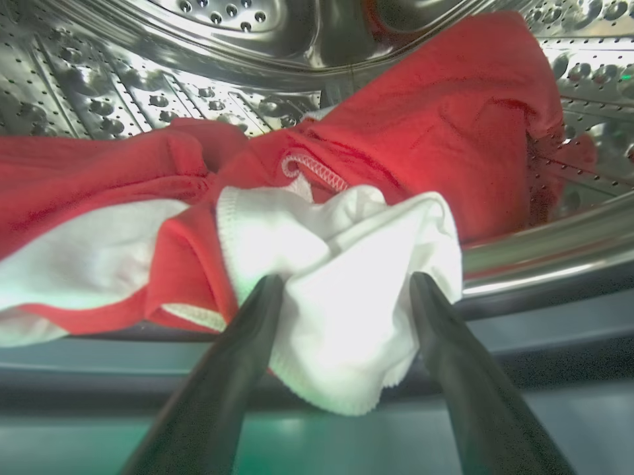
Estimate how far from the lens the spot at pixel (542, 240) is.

10.0 cm.

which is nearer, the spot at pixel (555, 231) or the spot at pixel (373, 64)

The spot at pixel (555, 231).

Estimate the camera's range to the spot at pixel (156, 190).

12.9 cm.

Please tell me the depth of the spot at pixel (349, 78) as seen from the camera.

31.3 cm.

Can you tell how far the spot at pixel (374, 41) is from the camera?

29.3 cm.

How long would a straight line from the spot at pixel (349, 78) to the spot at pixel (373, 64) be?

2.6 cm.

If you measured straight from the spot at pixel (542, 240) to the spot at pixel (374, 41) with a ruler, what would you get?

26.9 cm.

